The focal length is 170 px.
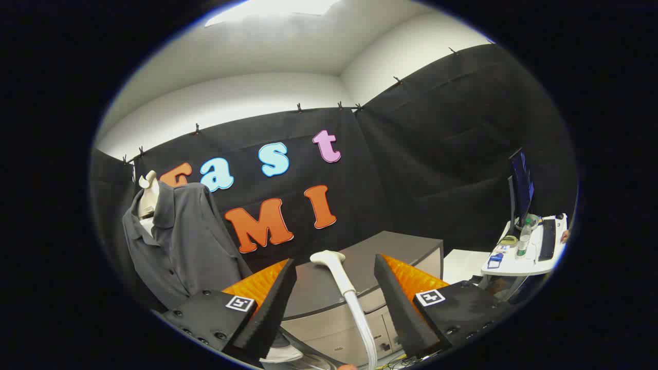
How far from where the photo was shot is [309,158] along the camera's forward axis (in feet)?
3.866

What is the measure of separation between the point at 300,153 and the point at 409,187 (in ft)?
2.785

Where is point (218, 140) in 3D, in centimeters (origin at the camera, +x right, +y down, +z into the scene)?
(-79.9, -37.8, 89.0)

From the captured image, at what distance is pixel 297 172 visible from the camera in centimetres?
111.5

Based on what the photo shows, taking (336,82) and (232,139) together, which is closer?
(232,139)

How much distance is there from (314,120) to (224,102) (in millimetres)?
1169

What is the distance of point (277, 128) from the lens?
1108 mm

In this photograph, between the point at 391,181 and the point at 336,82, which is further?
the point at 336,82

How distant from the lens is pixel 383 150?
4.170 ft

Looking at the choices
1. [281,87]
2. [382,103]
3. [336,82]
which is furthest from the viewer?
[336,82]

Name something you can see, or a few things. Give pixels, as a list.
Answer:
- bottle [523,239]

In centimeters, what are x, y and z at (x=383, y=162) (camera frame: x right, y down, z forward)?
(40.6, -24.4, 130.2)

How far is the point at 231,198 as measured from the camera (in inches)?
34.09

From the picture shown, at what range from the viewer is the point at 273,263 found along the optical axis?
90.4 cm

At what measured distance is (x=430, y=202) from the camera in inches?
39.11

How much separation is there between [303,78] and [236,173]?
1.909 m

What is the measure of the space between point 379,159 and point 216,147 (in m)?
1.261

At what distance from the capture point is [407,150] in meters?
1.062
